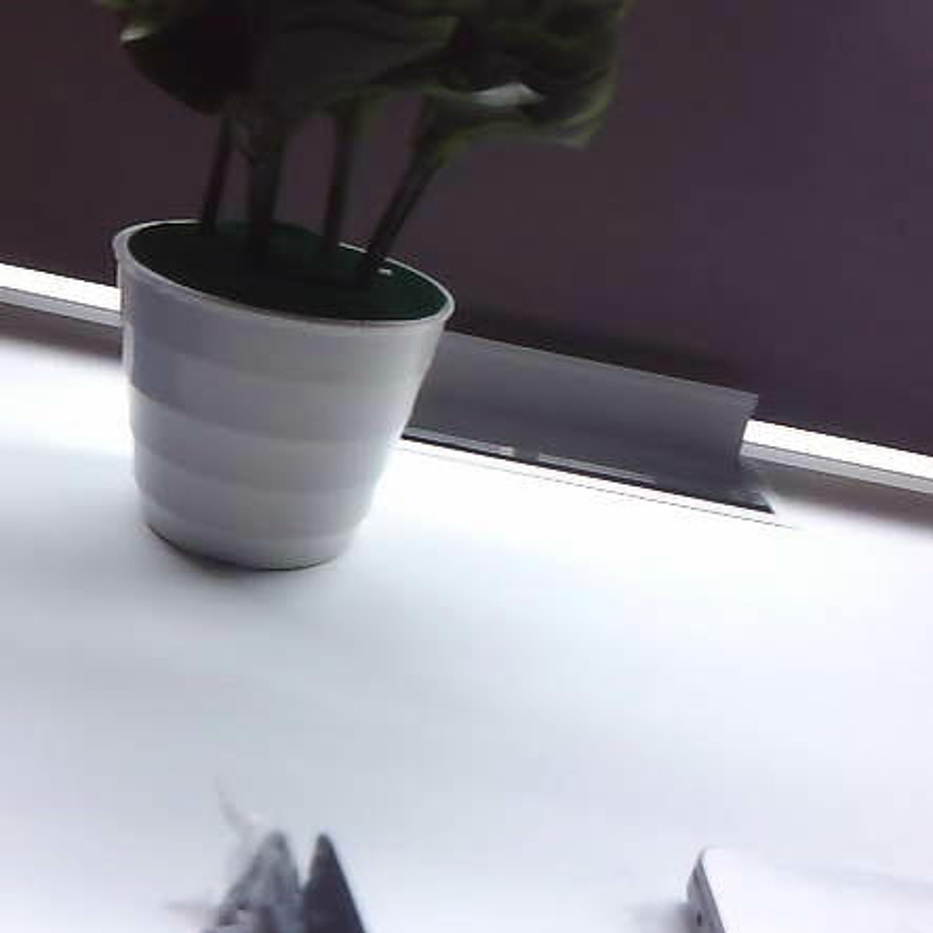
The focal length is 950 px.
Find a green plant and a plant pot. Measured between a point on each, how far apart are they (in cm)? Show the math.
Green plant: pixel (500, 57), depth ~ 34.1 cm
Plant pot: pixel (270, 413), depth ~ 39.8 cm
Gap in the image plane ~ 15.1 cm
Depth gap = 39.8 - 34.1 = 5.7 cm
Distance = sqrt(gap in the image plane**2 + depth gap**2) = sqrt(15.1**2 + 5.7**2) = 16.1 cm
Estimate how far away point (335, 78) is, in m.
0.35
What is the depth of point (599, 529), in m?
0.57
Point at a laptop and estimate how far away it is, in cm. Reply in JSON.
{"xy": [784, 929], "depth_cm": 29.5}
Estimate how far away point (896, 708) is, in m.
0.46
